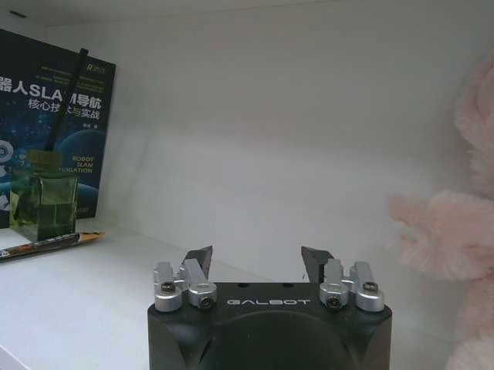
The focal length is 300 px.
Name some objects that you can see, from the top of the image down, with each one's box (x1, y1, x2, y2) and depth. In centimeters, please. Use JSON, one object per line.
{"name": "dark blue book", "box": [0, 29, 116, 228], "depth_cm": 43.7}
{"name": "green glass bottle", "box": [10, 150, 78, 241], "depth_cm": 38.8}

